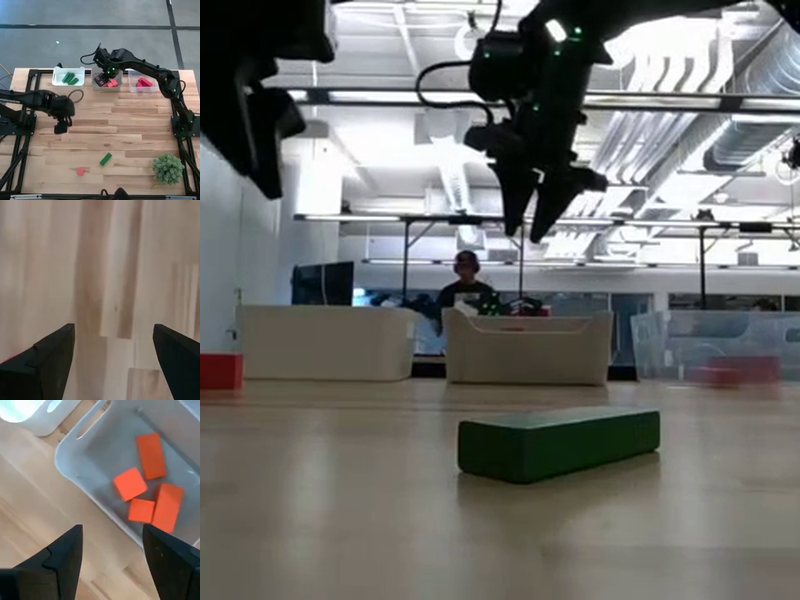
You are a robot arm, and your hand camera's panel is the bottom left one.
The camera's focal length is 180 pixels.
the blocks at [150, 455] vert. offset from the tool axis, wrist cam: 27 mm up
the blocks at [150, 455] lateral side vs the fingertips: Right
end effector lateral offset to the trays at [83, 472]: 32 mm to the left
